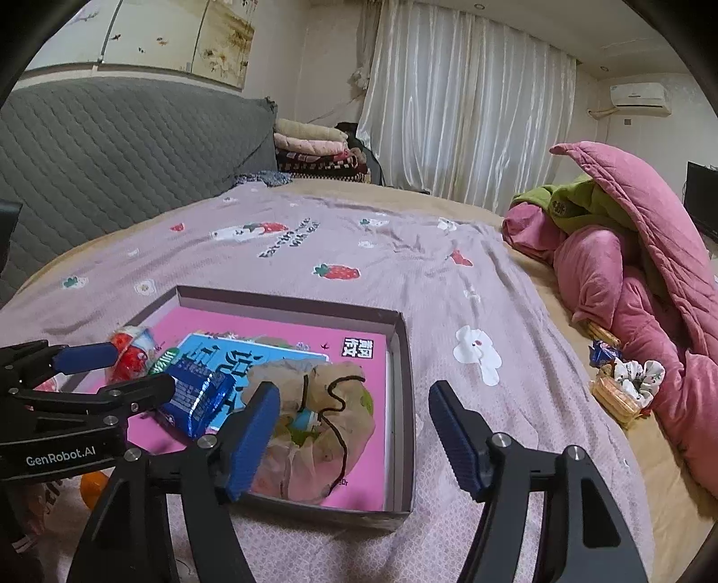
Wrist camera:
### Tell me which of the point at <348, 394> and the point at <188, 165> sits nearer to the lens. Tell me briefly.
The closer one is the point at <348, 394>.

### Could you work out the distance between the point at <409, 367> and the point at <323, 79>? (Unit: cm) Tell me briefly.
I get 293.9 cm.

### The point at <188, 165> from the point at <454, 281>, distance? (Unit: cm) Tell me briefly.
I'd say 109.7 cm.

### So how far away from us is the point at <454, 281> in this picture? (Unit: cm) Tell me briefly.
Depth: 46.8 cm.

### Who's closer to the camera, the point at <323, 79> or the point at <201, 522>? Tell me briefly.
The closer one is the point at <201, 522>.

